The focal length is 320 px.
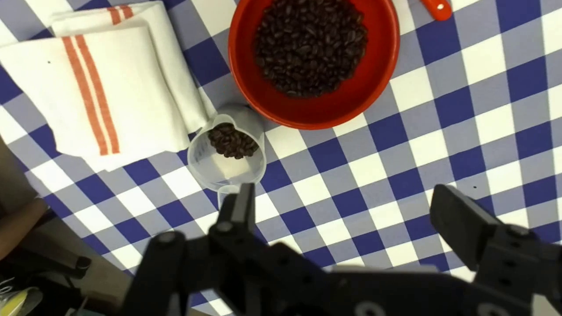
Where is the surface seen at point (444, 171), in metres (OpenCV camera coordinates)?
(0.220, 0.017, 0.434)

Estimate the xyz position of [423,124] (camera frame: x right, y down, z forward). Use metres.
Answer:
(0.176, -0.042, 0.401)

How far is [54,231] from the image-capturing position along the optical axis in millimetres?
1336

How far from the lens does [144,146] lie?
15.53 inches

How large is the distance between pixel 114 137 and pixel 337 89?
0.890 ft

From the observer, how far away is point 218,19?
0.346m

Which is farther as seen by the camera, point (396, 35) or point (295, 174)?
point (295, 174)

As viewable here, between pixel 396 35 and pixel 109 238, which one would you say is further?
pixel 109 238

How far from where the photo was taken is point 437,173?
1.429ft

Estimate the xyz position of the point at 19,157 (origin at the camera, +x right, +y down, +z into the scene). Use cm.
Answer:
(-35.2, -0.1, 43.3)

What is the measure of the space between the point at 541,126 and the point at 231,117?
378 mm

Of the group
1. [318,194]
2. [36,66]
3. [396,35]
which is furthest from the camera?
[318,194]

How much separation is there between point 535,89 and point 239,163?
0.367m

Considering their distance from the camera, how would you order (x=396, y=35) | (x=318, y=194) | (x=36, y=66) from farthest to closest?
(x=318, y=194) → (x=36, y=66) → (x=396, y=35)

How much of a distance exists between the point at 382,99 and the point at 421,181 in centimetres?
13.8

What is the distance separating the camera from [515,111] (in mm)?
390

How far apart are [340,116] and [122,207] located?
0.342 meters

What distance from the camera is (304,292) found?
0.080 meters

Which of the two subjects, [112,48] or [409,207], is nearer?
[112,48]

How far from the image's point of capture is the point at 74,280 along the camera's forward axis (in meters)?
1.488

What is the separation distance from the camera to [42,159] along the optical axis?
43.4cm

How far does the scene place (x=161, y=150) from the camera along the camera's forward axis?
39.7cm

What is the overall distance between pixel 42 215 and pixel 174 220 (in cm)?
108.3
